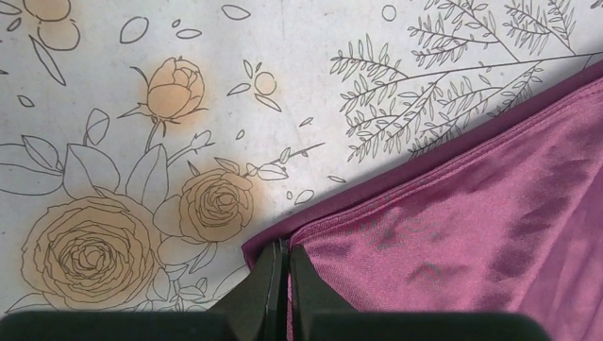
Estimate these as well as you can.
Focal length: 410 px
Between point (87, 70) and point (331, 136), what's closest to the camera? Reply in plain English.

Weighing point (87, 70) against point (331, 136) for camera distance, the nearer is point (87, 70).

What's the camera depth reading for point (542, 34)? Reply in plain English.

From the viewpoint of this photo, point (542, 34) is 0.195 meters away.

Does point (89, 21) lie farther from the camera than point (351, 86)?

No

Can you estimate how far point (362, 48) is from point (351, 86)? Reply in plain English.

A straight line from point (351, 86) to point (362, 48) would be 0.014 meters long.

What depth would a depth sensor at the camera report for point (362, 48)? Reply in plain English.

The camera sees point (362, 48) at a depth of 0.151 meters.

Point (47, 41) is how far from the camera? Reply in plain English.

Looking through the camera, point (47, 41) is about 0.106 meters away.

